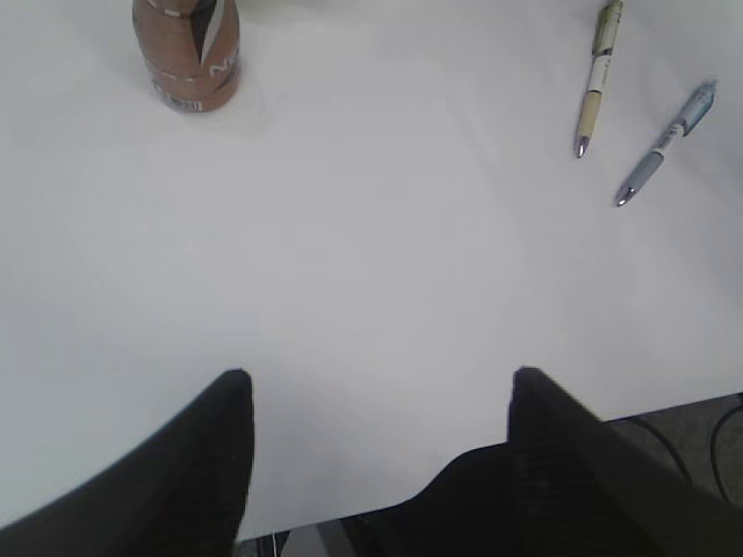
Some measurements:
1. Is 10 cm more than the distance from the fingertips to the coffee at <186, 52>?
no
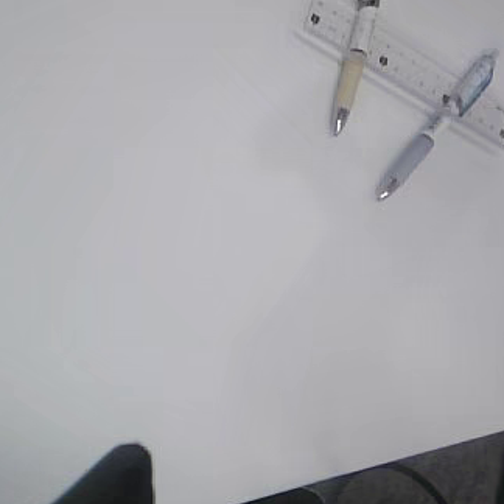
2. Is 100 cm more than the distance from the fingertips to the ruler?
yes
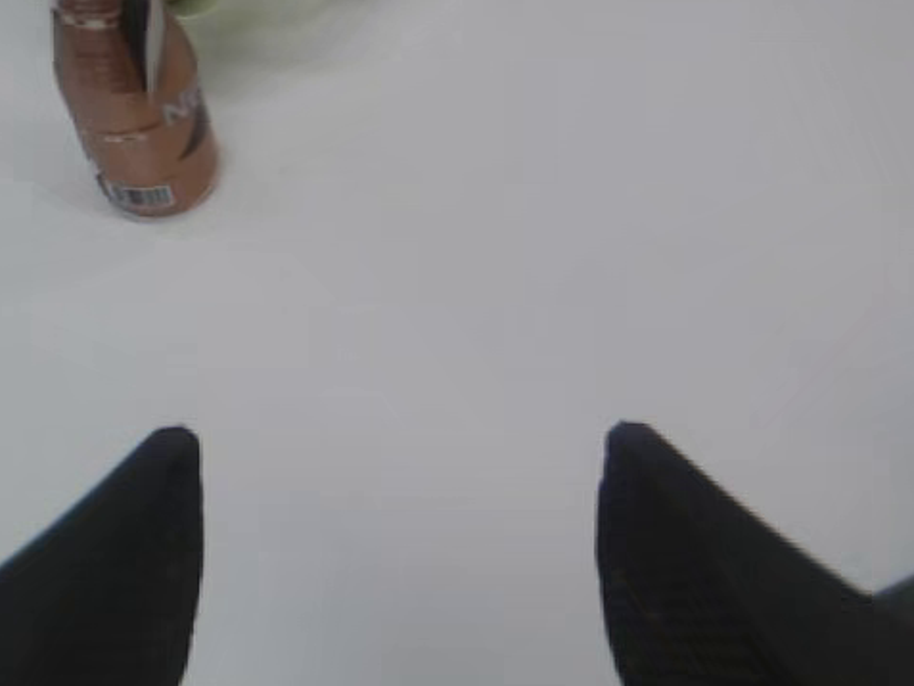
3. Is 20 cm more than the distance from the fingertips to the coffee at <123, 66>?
no
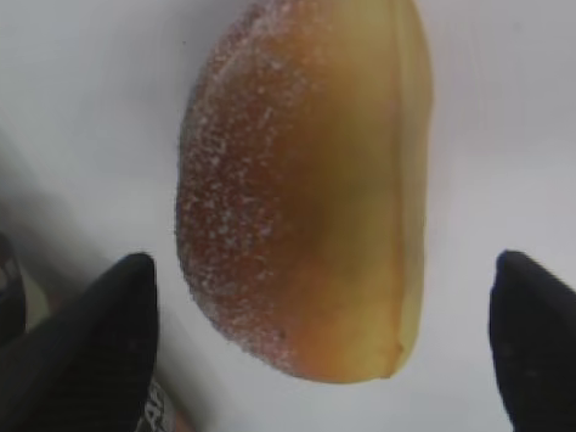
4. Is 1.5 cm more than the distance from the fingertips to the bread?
no
